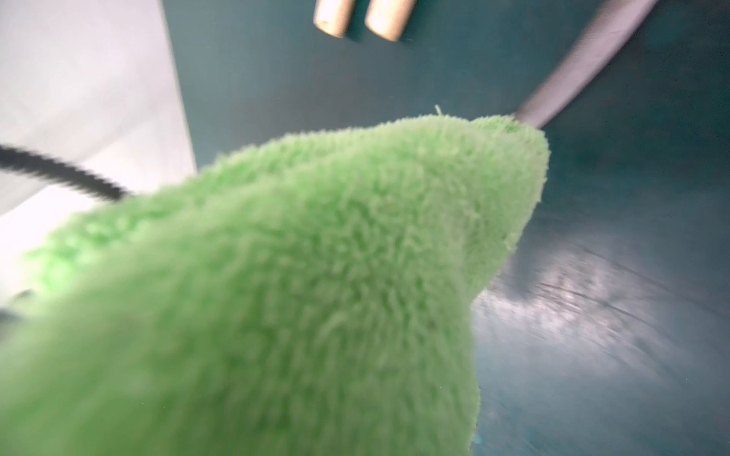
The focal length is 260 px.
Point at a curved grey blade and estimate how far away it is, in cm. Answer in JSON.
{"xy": [619, 18], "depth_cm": 11.6}
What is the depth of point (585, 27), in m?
0.125
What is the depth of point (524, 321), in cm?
17.5
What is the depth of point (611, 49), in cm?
12.0
